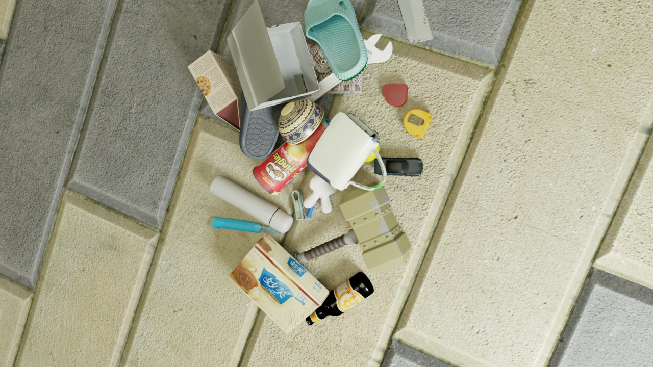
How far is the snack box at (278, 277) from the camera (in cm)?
112.1
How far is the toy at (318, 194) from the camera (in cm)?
112.1
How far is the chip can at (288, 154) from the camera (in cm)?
112.0
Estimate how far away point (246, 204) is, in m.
1.144
